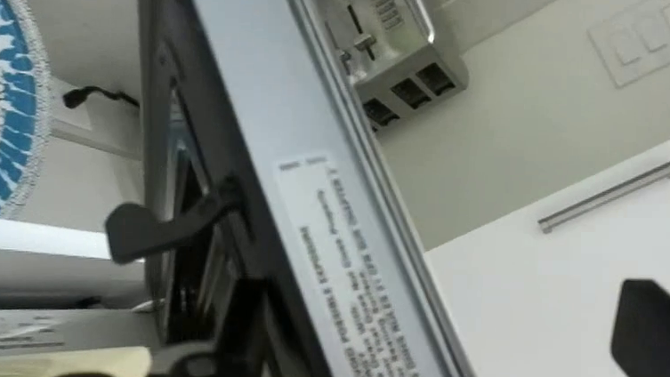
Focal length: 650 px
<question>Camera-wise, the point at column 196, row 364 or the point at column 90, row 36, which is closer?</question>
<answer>point at column 196, row 364</answer>
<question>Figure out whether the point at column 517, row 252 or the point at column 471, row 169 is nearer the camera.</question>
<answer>point at column 517, row 252</answer>
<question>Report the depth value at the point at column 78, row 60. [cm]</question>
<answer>102.8</answer>
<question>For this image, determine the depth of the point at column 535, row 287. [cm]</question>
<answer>83.5</answer>
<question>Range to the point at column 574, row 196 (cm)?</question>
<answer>82.9</answer>
